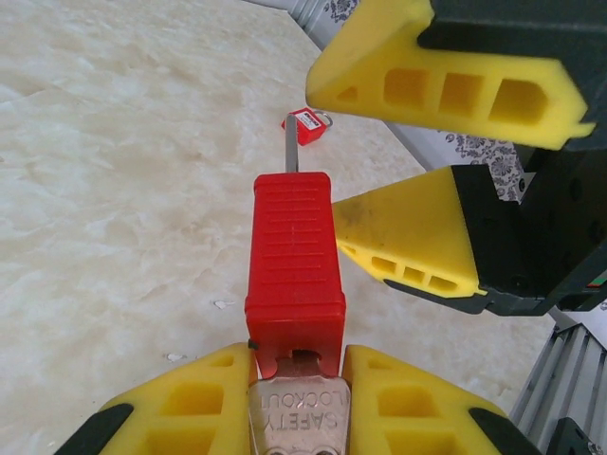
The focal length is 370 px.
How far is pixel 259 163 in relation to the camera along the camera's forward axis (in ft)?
1.295

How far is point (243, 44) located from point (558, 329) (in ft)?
2.063

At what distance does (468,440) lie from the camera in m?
0.058

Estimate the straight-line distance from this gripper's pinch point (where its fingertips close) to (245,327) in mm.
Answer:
187

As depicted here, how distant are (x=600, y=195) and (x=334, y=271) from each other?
0.254 ft

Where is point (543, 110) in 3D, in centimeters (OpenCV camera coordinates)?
(4.9, -2.4, 7.3)

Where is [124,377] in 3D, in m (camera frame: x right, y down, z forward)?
(-0.100, 0.085, 0.214)

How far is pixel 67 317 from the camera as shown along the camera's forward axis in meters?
0.218

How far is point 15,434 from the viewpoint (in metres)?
0.177

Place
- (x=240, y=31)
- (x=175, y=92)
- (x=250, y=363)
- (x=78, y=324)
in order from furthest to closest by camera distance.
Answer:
1. (x=240, y=31)
2. (x=175, y=92)
3. (x=78, y=324)
4. (x=250, y=363)

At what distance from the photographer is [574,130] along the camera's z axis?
2.90 inches

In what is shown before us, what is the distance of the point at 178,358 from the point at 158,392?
0.590 ft

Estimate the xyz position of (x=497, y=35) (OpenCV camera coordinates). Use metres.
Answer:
(0.036, -0.035, 0.066)

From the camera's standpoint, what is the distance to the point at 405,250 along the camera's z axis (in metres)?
0.141

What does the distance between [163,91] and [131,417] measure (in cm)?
38.7

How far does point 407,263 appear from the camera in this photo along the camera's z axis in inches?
5.46

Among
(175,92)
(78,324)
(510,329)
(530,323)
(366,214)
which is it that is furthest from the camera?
(530,323)

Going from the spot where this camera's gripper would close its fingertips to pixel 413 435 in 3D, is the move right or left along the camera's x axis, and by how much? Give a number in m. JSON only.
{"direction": "right", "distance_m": 0.017}

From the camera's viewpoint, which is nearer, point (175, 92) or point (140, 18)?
point (175, 92)

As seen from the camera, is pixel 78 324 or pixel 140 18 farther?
pixel 140 18

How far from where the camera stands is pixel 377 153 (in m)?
0.550

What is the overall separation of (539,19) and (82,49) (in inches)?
16.42

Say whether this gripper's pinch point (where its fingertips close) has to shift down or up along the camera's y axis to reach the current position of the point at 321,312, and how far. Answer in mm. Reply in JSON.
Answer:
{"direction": "up", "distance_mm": 18}

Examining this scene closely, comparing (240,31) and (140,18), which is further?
(240,31)

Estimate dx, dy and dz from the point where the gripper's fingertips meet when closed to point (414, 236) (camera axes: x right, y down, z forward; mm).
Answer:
(45, -32, 50)

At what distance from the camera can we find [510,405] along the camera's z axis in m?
0.365

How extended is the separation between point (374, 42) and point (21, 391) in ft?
0.742
